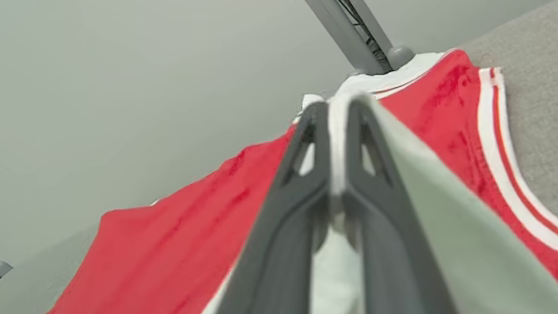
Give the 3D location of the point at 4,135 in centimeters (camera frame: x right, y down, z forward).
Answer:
(-51.3, -4.6, 93.1)

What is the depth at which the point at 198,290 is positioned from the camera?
12.74 inches

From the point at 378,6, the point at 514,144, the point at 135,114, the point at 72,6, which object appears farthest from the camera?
the point at 135,114

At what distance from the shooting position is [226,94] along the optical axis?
779mm

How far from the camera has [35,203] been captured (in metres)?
1.051

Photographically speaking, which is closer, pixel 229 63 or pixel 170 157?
pixel 229 63

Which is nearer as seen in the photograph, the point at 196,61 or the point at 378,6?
the point at 378,6

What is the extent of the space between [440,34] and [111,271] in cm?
52.2

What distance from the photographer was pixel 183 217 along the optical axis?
0.424 m

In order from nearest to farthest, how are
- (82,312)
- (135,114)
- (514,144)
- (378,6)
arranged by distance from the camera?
1. (514,144)
2. (82,312)
3. (378,6)
4. (135,114)

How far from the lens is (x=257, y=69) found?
73.7cm

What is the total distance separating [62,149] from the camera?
93.1 centimetres

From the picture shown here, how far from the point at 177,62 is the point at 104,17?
4.98 inches

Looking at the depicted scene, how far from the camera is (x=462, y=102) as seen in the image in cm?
28.4

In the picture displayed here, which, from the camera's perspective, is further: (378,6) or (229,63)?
(229,63)

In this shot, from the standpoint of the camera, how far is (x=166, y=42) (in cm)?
73.3

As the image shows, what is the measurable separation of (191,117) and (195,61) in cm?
11.3

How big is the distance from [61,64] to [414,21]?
1.917ft

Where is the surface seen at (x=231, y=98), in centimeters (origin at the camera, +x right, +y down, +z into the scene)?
(-7.9, -10.1, 78.2)

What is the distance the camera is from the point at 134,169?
0.931 m

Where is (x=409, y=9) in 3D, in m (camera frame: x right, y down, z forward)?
(0.190, -0.215, 0.630)

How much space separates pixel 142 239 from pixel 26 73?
53.8 centimetres

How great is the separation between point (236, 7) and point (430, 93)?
441 mm
